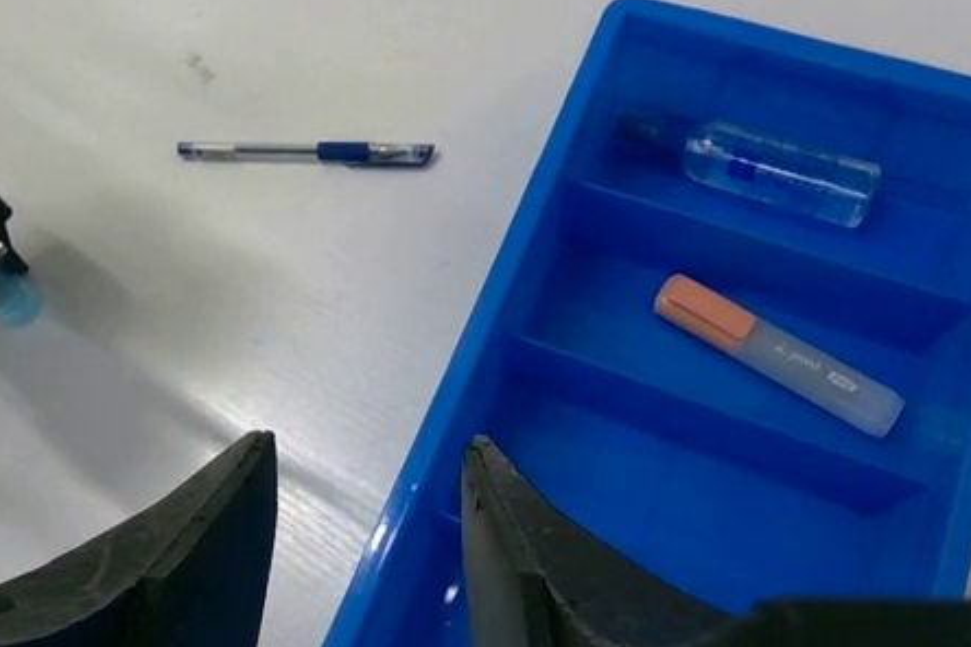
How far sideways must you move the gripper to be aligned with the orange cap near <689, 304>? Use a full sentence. The lateral shift required before the jaws line up with the orange cap near <689, 304> is 142mm right.
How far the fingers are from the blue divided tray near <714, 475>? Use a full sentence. The separation between the fingertips and the blue divided tray near <714, 475> measures 291mm.
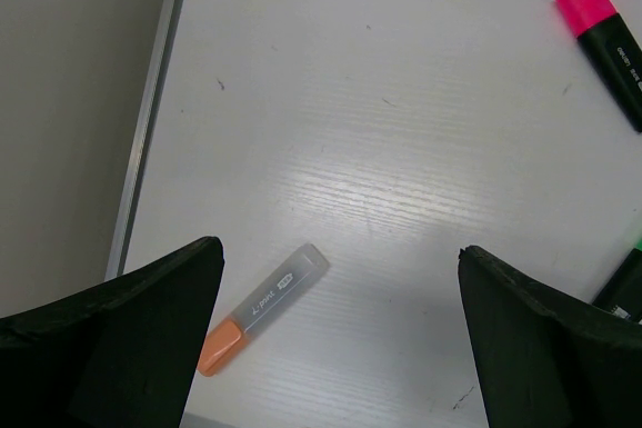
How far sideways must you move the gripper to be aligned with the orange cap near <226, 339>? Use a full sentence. The lateral shift required before the jaws line up with the orange cap near <226, 339> is 82mm left.
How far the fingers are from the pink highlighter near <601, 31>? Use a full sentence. The separation between the fingertips and the pink highlighter near <601, 31> measures 233mm.
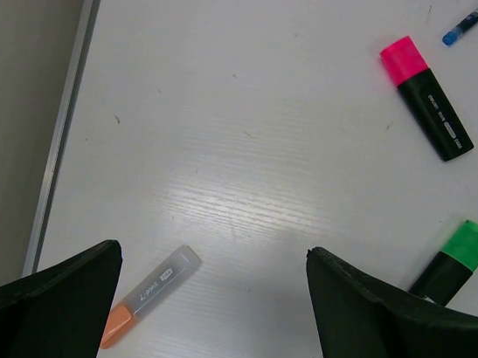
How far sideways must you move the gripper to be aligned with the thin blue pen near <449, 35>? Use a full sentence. The lateral shift required before the jaws line up with the thin blue pen near <449, 35> is 187mm right.
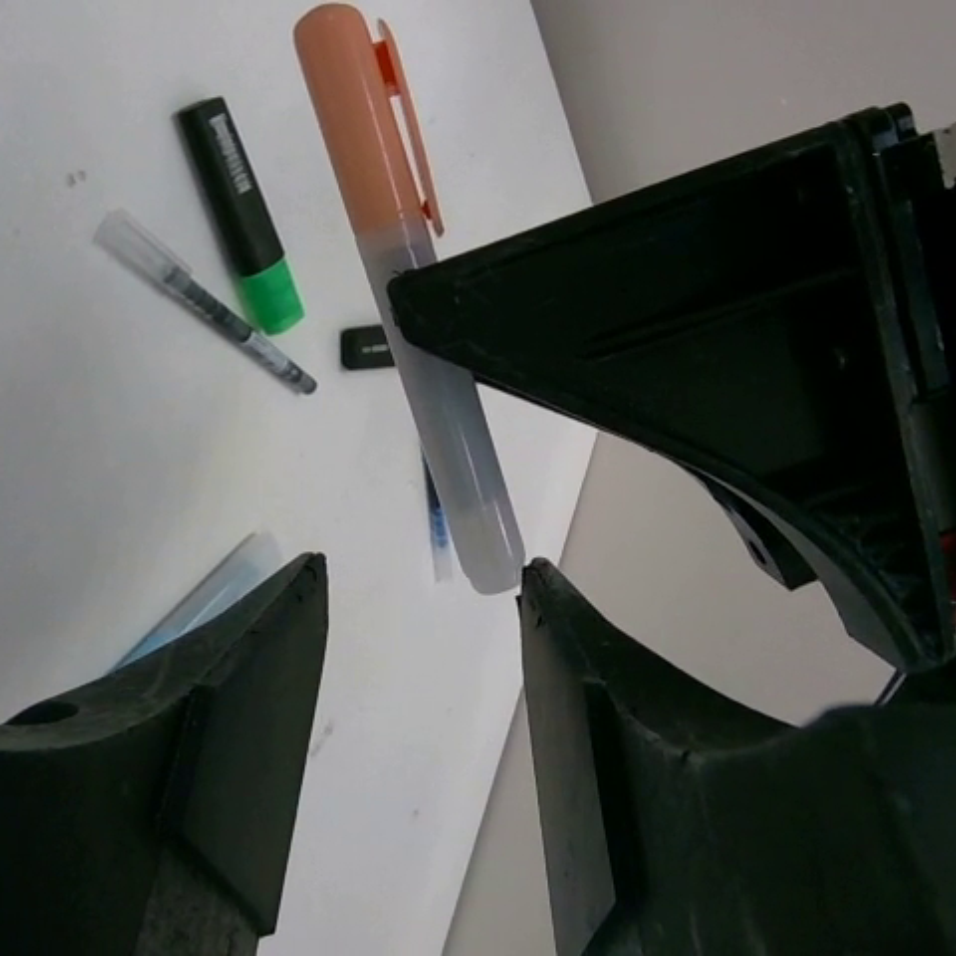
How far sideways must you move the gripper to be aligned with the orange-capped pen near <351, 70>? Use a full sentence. The lateral shift required before the jaws line up with the orange-capped pen near <351, 70> is 13mm left.
